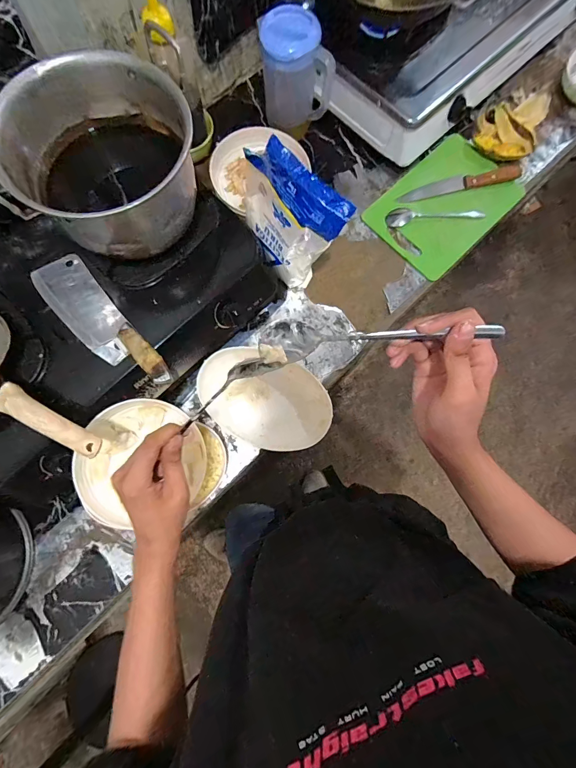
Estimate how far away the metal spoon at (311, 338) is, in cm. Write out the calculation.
Opposite edges: (259, 336), (503, 336)
Actual span parallel to the image plane ≈ 21.2 cm
Apparent span = 503 - 259 = 244 px
Focal length ≈ 350 px
Depth = focal length * actual span / apparent span = 350 * 21.2 / 244 = 30.4 cm
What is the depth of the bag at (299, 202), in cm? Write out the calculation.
Opposite edges: (244, 150), (339, 234)
Actual span parallel to the image plane ≈ 20.1 cm
Apparent span = sqrt((339 - 244)^2 + (234 - 150)^2) = 127 px
Depth = focal length * actual span / apparent span = 350 * 20.1 / 127 = 55.4 cm
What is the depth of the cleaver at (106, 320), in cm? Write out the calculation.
Opposite edges: (55, 261), (156, 382)
Actual span parallel to the image plane ≈ 24.4 cm
Apparent span = sqrt((156 - 55)^2 + (382 - 261)^2) = 158 px
Depth = focal length * actual span / apparent span = 350 * 24.4 / 158 = 54.1 cm
